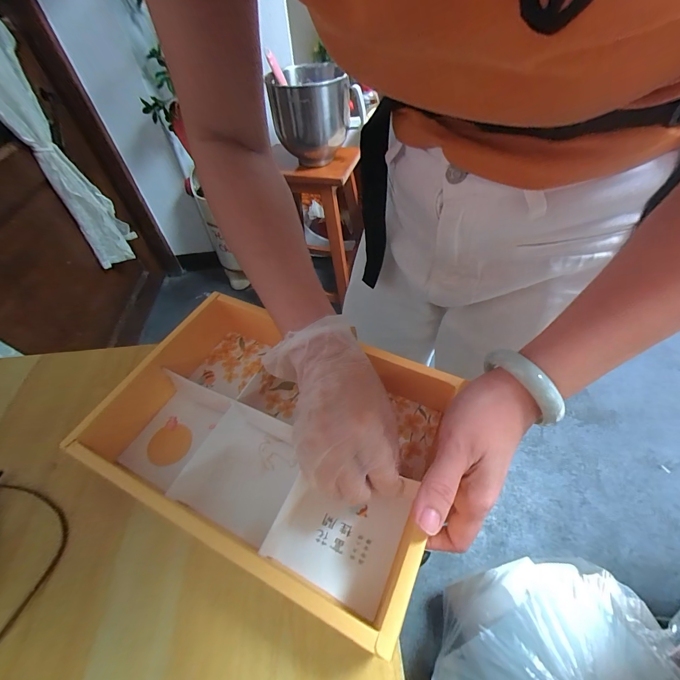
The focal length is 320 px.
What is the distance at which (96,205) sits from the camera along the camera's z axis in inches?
45.01

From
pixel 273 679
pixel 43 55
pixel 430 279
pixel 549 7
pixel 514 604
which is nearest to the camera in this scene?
pixel 549 7

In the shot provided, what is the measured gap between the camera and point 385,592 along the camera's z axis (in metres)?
0.22

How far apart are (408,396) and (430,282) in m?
0.18

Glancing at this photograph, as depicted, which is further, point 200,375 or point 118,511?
point 200,375

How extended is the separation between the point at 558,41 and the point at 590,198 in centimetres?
18.3

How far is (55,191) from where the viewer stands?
105.6 centimetres

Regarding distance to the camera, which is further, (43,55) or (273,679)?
(43,55)

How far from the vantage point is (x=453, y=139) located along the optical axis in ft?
0.88

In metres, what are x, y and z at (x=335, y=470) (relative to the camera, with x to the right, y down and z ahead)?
(-0.003, 0.082, 0.204)

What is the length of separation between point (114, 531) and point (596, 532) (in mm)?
1149

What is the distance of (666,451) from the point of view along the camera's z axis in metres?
1.03

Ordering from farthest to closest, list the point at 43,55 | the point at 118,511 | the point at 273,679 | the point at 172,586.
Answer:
1. the point at 43,55
2. the point at 118,511
3. the point at 172,586
4. the point at 273,679

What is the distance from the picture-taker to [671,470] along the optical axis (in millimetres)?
993

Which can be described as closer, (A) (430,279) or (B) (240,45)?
(B) (240,45)

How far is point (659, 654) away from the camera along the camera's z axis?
392mm

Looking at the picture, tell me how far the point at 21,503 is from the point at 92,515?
62 mm

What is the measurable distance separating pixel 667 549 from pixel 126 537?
130.3 cm

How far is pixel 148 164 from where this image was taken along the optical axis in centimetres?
137.6

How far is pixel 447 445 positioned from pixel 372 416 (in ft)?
0.17

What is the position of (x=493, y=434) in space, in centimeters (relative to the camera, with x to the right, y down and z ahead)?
(9.6, 5.9, 20.3)

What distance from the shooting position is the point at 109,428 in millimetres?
257

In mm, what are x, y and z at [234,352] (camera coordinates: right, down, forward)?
(-112, 13, 344)
